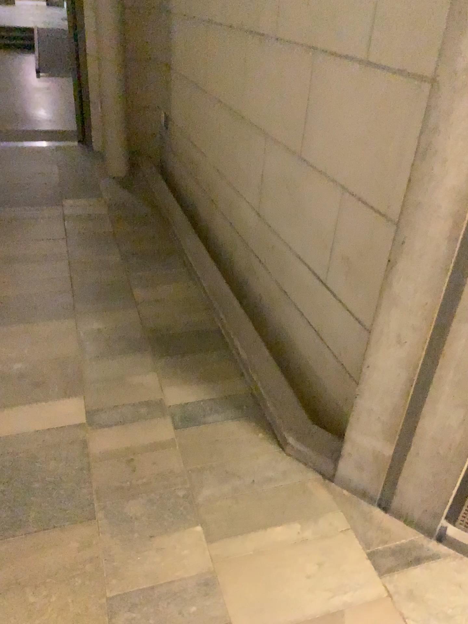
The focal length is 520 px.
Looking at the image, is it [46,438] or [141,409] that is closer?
[46,438]

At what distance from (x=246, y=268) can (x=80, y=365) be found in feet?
3.73

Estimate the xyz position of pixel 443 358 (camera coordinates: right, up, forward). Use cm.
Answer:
(55, -14, 135)

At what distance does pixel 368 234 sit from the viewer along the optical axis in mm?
1714

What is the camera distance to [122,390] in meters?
2.09

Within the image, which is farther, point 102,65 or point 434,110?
point 102,65

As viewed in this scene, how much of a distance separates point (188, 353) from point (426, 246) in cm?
133

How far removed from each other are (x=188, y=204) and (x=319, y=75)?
7.46 ft

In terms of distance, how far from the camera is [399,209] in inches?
53.0

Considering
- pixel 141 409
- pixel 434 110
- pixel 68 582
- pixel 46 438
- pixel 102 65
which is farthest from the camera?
pixel 102 65

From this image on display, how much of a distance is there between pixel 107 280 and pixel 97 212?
106 cm

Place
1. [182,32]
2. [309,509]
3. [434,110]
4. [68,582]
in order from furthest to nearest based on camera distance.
[182,32]
[309,509]
[68,582]
[434,110]

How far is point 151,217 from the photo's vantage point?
12.2 feet

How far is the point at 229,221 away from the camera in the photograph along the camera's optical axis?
123 inches

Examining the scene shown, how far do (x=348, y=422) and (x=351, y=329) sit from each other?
38cm

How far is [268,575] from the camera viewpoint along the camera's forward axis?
1.47 meters

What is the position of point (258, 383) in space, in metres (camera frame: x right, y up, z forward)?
(0.10, -0.32, 2.10)

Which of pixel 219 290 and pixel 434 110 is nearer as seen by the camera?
pixel 434 110

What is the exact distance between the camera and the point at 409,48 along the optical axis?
139 cm

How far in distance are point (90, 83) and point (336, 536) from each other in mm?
4529

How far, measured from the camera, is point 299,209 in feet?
7.19

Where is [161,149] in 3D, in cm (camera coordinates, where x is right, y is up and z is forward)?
(-65, 140, 464)

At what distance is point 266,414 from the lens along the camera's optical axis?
6.50 feet
